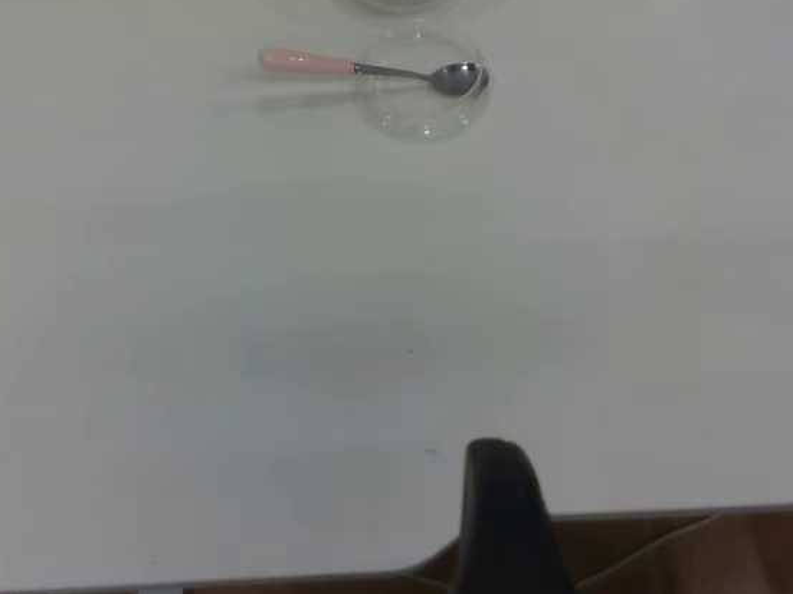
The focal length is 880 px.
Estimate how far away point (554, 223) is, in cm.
53.8
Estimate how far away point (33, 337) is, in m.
0.511
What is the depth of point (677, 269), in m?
0.523
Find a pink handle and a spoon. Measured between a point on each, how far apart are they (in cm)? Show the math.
Pink handle: at (279, 59), depth ≈ 59.2 cm
Spoon: at (455, 78), depth ≈ 58.3 cm
Difference across the image ≈ 11.7 cm
Depth difference = 59.2 − 58.3 = 0.9 cm
Distance = √(difference across the image² + depth difference²) = √(11.7² + 0.9²) = 11.7 cm
